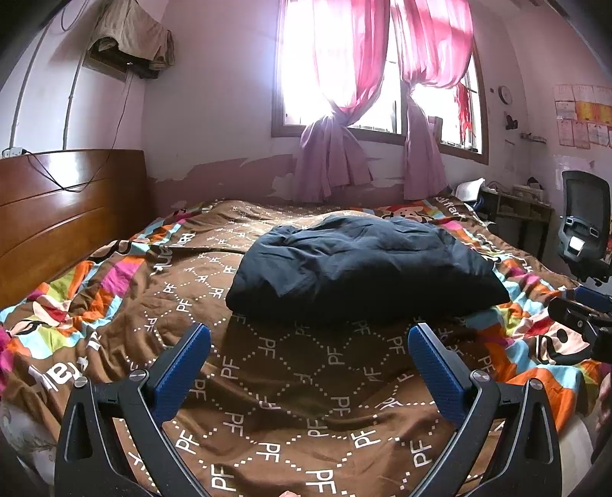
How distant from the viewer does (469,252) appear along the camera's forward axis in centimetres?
42.4

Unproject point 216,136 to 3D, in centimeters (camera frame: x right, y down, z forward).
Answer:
(-55.3, -73.7, 121.8)

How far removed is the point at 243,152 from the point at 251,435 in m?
1.393

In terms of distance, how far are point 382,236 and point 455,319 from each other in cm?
20.8

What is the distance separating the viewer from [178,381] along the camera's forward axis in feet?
0.257

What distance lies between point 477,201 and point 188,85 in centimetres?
201.9

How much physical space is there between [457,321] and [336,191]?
1142 mm

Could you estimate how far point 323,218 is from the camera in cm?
83.7

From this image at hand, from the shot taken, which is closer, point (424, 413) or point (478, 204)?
point (424, 413)

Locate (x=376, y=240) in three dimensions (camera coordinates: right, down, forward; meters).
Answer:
(0.120, -0.030, 0.394)

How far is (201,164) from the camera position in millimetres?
1268

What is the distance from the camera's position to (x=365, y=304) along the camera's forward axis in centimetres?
34.2

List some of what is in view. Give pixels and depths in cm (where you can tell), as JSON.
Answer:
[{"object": "wooden headboard", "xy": [57, 214]}, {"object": "dark navy garment", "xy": [363, 275], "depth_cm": 34.2}, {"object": "bed", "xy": [290, 386], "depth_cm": 28.2}, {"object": "office chair", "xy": [583, 229]}]

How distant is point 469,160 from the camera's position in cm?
140.3

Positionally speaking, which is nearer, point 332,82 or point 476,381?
point 476,381

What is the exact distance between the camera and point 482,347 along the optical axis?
29.7 cm

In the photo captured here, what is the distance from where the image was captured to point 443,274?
1.127 ft

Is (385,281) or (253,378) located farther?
(385,281)
